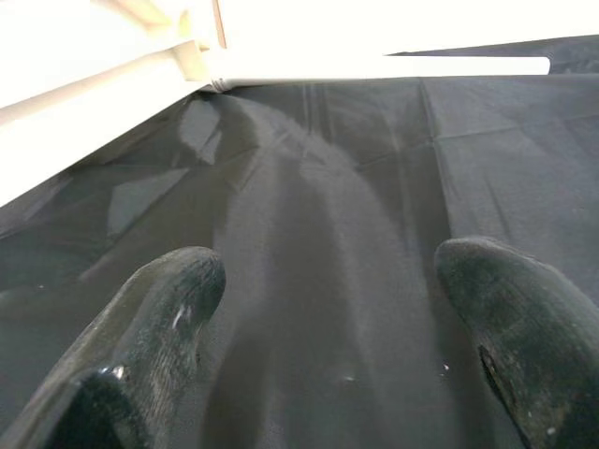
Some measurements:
is the spot at pixel x=147, y=430 more distant from the lens than the cloth near x=327, y=187
Answer in JSON.
=> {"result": false}
Work out which of the spot at pixel x=293, y=94 and the spot at pixel x=577, y=152 is closer to the camera. Answer in JSON.
=> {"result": "spot at pixel x=577, y=152"}
How far into the scene is the spot at pixel x=122, y=236, counting from the camera, in centimeters? A rough figure will do. Answer in JSON.
=> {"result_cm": 21}
Quick one: how much further out is the spot at pixel x=559, y=172 than the spot at pixel x=343, y=306, in centimeters? A rough figure will do. Answer in JSON.
=> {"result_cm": 4}
the spot at pixel x=156, y=359 further than 3 centimeters from cam
Answer in JSON.
=> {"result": true}
Taking depth into account, what's the distance between the cloth near x=327, y=187 and the spot at pixel x=147, y=430, in centimeters? A rough figure will do. Answer in JSON.
=> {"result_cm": 17}
